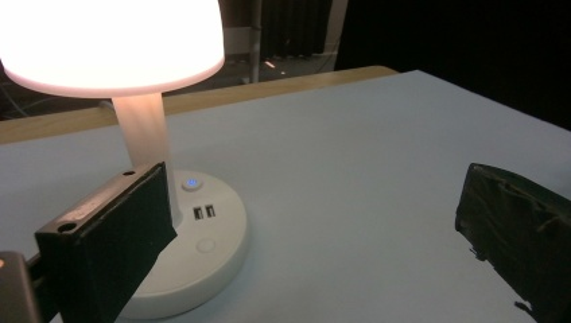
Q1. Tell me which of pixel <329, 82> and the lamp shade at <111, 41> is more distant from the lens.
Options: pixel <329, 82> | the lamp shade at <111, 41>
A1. pixel <329, 82>

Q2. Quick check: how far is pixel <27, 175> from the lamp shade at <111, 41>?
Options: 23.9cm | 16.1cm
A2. 23.9cm

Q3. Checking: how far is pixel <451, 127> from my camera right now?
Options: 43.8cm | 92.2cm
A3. 43.8cm

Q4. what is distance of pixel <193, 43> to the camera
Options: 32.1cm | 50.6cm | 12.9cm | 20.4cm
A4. 12.9cm

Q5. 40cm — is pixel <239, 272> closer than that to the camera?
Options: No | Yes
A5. Yes

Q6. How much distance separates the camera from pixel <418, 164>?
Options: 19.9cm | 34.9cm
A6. 34.9cm

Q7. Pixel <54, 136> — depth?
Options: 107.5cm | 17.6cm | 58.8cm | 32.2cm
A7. 32.2cm

